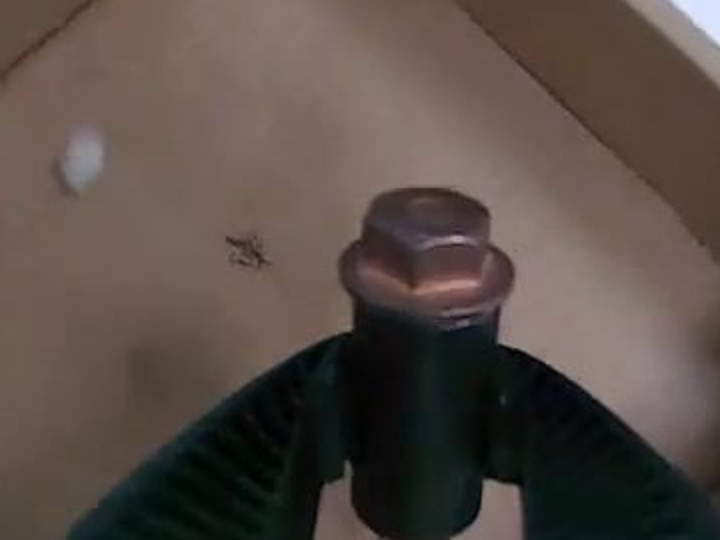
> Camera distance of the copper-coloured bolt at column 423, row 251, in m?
0.108 metres
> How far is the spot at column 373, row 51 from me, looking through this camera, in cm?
17.2 centimetres
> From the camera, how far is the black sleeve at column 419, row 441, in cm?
11.9 centimetres
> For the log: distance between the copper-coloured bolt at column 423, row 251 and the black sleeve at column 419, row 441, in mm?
27 millimetres
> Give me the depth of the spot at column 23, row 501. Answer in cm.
15.9 centimetres
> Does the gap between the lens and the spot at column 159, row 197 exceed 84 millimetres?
yes
